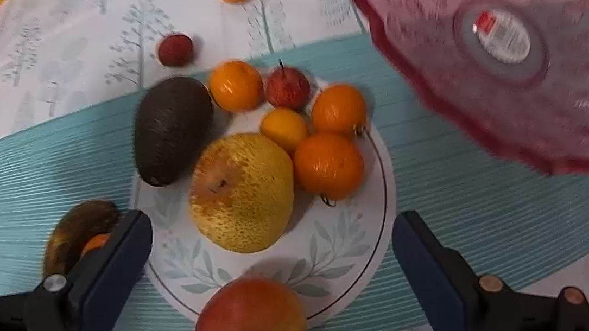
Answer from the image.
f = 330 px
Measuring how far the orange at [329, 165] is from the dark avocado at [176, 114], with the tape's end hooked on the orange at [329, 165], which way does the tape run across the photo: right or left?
Left.
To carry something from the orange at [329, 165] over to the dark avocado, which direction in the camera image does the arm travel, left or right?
Left.
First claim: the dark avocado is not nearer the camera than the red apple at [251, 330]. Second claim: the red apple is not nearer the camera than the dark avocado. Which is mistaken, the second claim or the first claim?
The second claim.
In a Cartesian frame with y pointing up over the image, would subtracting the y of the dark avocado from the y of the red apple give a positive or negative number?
Negative.
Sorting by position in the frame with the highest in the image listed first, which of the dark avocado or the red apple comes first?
The dark avocado.
